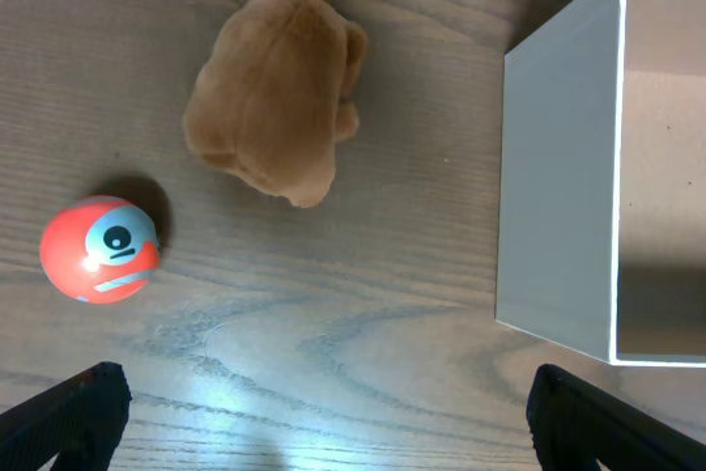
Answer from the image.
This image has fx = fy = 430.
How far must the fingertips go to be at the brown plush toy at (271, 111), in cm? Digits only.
14.5

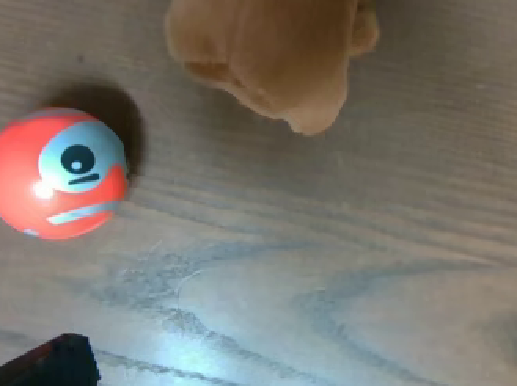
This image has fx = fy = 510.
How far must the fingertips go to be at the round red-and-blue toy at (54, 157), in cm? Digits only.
16.4

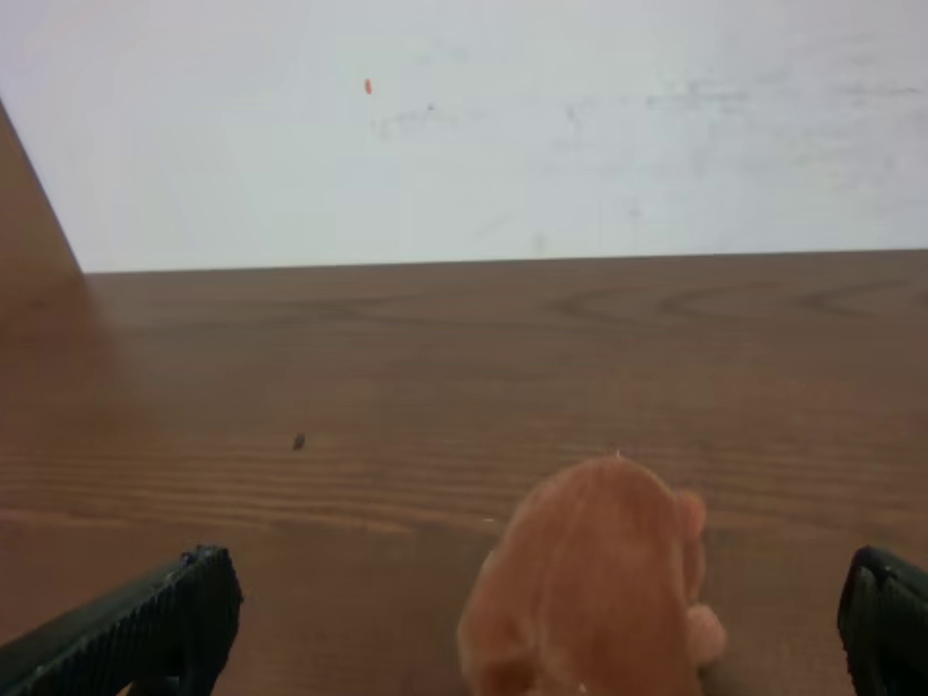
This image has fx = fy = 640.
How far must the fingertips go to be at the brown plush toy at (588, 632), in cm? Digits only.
11.8

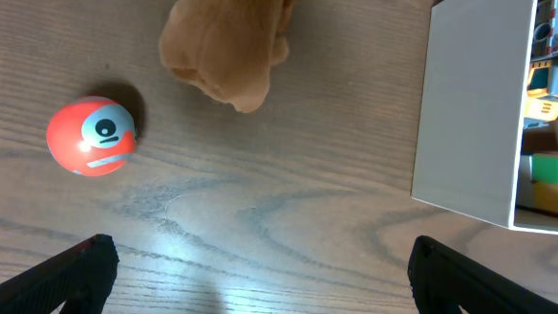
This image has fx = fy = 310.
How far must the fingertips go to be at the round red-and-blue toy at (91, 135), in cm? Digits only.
16.3

